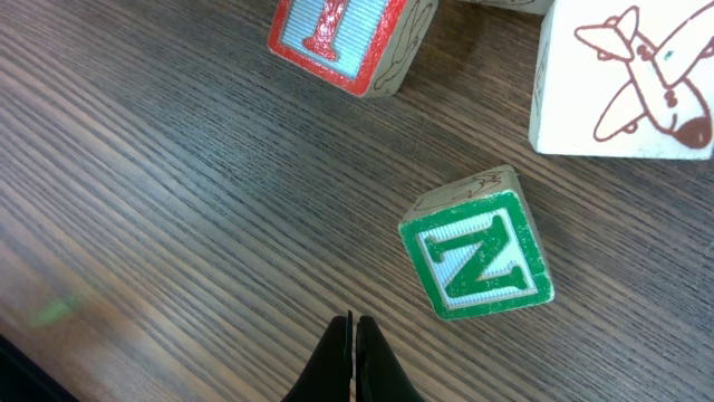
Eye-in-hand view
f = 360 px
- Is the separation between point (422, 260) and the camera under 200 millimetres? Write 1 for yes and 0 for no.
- 1
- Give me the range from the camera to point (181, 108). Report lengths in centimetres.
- 15 centimetres
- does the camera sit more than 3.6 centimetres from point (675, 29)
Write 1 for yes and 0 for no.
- 1
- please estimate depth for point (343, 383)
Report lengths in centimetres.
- 6 centimetres
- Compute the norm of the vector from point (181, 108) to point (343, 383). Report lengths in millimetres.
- 128 millimetres
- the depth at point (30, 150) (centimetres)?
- 19 centimetres
